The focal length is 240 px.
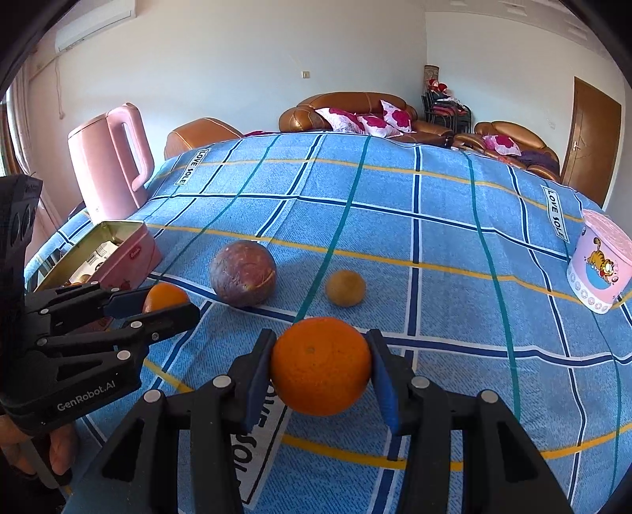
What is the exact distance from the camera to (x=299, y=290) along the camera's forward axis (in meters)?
0.189

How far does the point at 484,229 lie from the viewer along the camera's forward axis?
229mm

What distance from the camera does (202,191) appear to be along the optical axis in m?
0.337

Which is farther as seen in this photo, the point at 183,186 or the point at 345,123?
the point at 345,123

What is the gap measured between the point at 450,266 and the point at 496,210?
0.455 feet

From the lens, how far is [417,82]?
2.832m

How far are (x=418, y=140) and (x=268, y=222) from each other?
266.9 centimetres

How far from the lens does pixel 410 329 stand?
0.506ft

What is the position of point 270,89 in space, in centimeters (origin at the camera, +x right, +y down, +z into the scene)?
(-49.6, -188.4, 194.6)

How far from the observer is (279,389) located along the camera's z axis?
0.314 ft

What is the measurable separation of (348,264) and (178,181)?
0.370 meters

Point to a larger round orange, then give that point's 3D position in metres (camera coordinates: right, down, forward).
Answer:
(321, 366), at (0.001, 0.037, 0.091)

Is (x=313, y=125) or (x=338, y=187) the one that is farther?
(x=313, y=125)

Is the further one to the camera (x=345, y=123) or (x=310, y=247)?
(x=345, y=123)

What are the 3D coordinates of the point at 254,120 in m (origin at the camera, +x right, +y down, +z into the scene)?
(-0.658, -1.546, 2.058)

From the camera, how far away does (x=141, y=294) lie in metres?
0.139

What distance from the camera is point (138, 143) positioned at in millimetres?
283

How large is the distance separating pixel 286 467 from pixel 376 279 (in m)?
0.150
